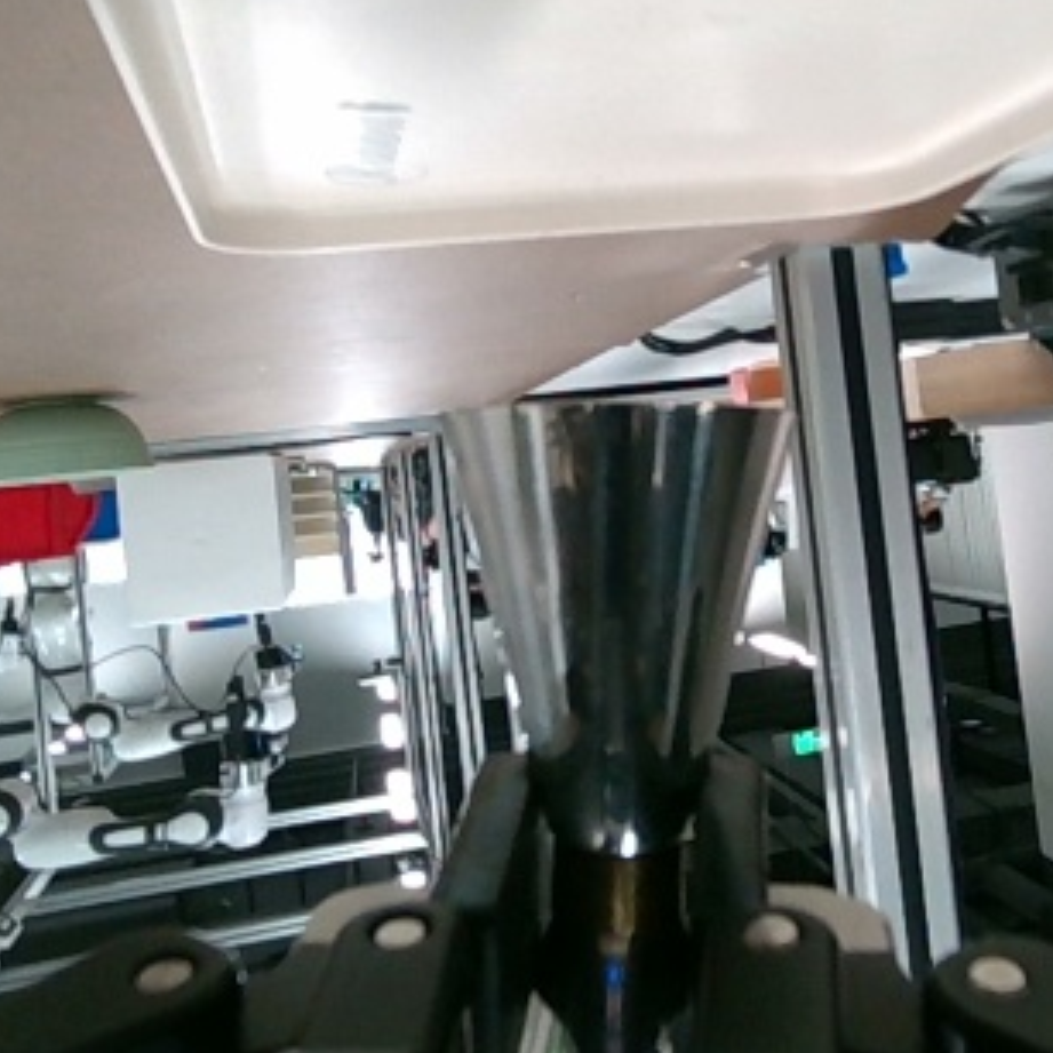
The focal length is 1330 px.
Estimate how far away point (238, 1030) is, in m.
0.110
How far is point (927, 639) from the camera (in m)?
0.577
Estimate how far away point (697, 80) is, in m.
0.305
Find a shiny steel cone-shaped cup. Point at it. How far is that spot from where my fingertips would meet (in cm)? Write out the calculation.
Where the fingertips would meet: pixel (616, 884), depth ~ 16.4 cm
Shiny steel cone-shaped cup: pixel (615, 519), depth ~ 13.7 cm
Ahead = object depth - fingertip depth = 13.7 - 16.4 = -2.7 cm
Right of the fingertips ~ 0.2 cm
Down from the fingertips ~ -4.8 cm
Total distance = sqrt(ahead**2 + right**2 + down**2) = sqrt((-2.7)**2 + 0.2**2 + (-4.8)**2) = 5.5 cm
